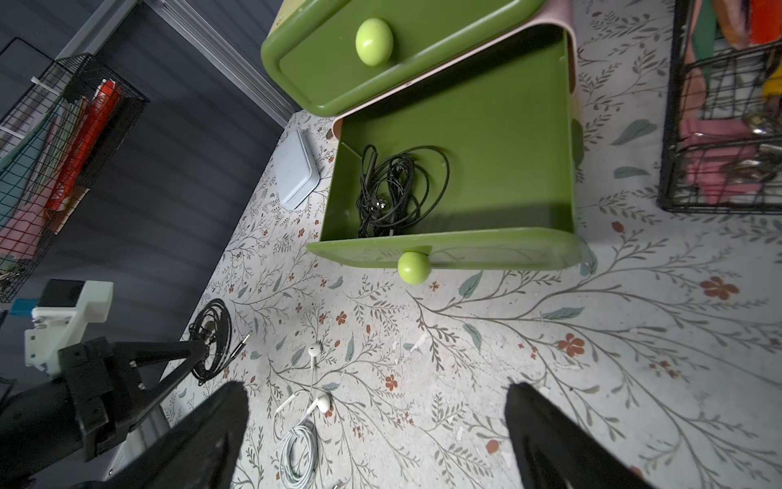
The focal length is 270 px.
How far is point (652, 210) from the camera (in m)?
0.21
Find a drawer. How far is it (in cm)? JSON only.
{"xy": [313, 63], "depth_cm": 20.8}
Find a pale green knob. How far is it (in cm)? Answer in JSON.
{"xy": [373, 36], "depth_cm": 16.7}
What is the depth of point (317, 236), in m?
0.46
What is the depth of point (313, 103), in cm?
24.1
